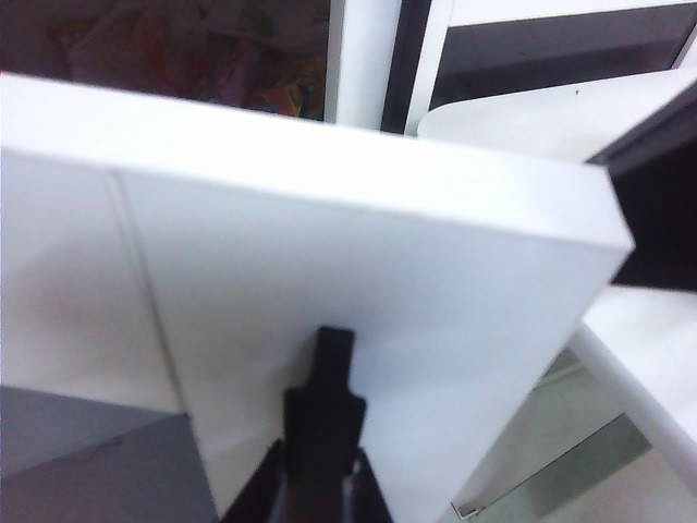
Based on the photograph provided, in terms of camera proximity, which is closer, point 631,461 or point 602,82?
point 602,82

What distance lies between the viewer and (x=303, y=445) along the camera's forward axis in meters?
0.088

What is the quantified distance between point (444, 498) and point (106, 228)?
4.43 inches

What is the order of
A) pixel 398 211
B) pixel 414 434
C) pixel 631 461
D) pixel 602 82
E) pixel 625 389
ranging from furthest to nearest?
pixel 631 461
pixel 602 82
pixel 625 389
pixel 414 434
pixel 398 211

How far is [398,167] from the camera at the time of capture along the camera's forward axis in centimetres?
7.4

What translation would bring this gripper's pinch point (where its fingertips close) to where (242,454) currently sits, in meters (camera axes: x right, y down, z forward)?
(-0.017, 0.006, 0.017)

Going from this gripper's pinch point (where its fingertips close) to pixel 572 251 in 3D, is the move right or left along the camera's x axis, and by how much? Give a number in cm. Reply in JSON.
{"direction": "right", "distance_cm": 4.0}

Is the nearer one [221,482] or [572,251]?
[572,251]

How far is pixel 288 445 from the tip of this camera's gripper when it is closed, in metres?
0.009

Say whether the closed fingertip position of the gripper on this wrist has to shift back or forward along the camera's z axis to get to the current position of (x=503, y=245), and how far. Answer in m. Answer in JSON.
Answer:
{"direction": "back", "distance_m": 0.026}

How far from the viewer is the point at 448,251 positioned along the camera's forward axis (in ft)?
0.232

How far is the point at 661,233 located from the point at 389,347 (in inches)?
1.96

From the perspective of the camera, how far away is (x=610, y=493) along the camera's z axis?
45.2 centimetres

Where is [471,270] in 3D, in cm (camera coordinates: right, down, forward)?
(1.7, 0.1, 7.3)

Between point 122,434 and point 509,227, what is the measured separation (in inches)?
3.53

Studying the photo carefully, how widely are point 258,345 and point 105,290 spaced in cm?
2.8

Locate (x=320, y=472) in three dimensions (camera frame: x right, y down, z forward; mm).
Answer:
(-7, 38, 89)

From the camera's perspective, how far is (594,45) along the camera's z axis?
1.148 feet

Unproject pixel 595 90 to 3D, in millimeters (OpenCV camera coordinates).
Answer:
(172, -125, 360)

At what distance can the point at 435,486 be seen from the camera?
0.133m

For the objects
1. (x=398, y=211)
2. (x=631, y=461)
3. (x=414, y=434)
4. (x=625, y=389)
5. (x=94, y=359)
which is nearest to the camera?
(x=398, y=211)

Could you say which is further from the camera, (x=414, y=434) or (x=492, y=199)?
(x=414, y=434)

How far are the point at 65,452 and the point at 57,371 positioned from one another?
0.025 meters

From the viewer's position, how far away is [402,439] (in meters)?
0.116

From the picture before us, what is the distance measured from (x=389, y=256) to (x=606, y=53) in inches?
14.62

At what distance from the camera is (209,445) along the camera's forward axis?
0.110 meters

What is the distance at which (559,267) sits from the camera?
7.2 centimetres
